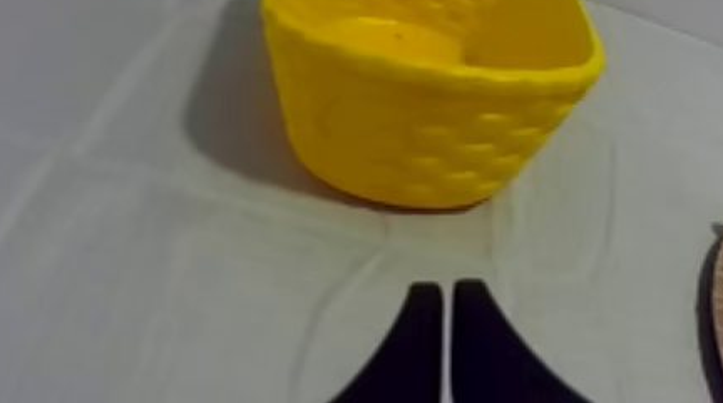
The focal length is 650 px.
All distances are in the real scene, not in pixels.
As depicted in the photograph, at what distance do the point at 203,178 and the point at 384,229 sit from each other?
0.113m

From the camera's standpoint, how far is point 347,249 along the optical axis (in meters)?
0.361

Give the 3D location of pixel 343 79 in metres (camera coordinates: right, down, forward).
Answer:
(-0.009, -0.059, 0.311)

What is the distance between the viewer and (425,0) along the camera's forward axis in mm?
504

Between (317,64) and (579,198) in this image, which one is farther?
(579,198)

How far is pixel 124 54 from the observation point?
1.527ft

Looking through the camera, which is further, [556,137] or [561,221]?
[556,137]

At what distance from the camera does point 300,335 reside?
315 millimetres

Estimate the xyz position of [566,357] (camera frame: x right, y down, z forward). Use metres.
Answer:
(0.110, 0.085, 0.333)

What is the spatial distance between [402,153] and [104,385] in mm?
193

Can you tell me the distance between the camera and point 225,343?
30.4 cm

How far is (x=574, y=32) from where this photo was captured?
0.375 meters

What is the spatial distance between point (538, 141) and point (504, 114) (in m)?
0.046

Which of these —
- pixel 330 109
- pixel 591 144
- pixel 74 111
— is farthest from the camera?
pixel 591 144

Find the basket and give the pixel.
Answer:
(420, 42)

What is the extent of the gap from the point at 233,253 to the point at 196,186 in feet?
0.186

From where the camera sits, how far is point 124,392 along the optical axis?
275mm

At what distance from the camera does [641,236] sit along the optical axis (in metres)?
0.413
